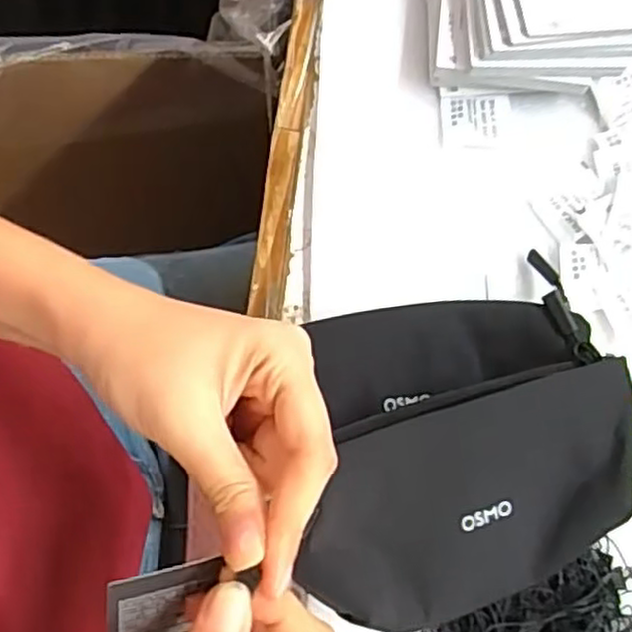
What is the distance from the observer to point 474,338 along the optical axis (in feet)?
1.237

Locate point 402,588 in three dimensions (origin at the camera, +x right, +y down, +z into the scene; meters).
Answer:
(0.038, 0.121, 0.309)

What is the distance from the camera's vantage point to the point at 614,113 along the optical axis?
43.8cm

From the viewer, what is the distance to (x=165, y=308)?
0.856 ft

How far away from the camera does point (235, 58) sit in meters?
0.634

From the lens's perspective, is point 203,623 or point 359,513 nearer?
point 203,623

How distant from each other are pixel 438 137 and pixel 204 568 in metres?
0.308

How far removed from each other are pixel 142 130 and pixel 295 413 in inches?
20.93

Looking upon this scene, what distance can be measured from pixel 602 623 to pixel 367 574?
13.6 centimetres

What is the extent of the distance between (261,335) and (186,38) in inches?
18.29

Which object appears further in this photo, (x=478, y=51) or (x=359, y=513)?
(x=478, y=51)

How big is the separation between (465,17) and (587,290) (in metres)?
0.174

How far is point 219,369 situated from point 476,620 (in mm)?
206

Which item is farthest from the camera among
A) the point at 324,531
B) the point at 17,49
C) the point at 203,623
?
the point at 17,49

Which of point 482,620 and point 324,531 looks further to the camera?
point 482,620

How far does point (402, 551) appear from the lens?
12.23 inches

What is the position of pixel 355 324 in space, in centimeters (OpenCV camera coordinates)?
(2.1, 0.5, 37.9)

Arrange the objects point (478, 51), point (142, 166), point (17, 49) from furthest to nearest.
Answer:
point (142, 166), point (17, 49), point (478, 51)

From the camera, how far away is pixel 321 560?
298mm

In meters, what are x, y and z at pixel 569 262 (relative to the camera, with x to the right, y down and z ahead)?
(0.147, -0.030, 0.416)

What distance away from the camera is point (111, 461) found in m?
0.362

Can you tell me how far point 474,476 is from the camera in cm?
32.3

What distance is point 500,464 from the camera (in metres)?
0.327
